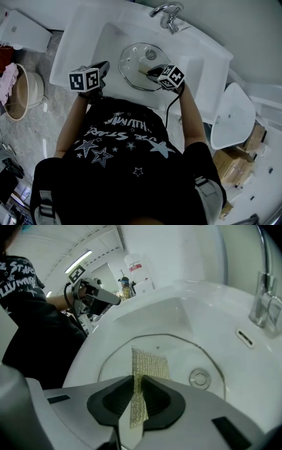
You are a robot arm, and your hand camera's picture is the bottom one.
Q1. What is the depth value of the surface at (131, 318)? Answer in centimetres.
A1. That's 33.2 cm.

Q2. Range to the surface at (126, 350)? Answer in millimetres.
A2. The depth is 302 mm.

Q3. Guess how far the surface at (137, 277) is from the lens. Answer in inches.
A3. Roughly 38.3 in from the viewpoint.

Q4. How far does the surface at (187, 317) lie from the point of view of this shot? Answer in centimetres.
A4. 28.2 cm from the camera.

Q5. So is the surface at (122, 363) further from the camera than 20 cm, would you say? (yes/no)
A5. Yes

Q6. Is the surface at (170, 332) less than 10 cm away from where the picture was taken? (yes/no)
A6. No

